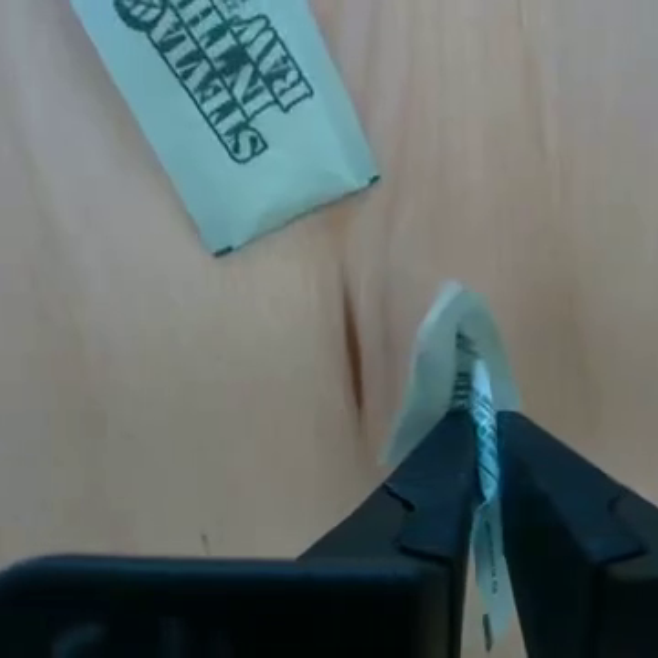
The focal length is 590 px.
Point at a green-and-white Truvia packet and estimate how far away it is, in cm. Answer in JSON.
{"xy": [222, 66], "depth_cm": 10.2}
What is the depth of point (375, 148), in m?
0.108
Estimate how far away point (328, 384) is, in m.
0.115
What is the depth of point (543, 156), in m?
0.109
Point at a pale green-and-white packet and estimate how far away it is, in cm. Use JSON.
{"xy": [461, 373], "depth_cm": 11.1}
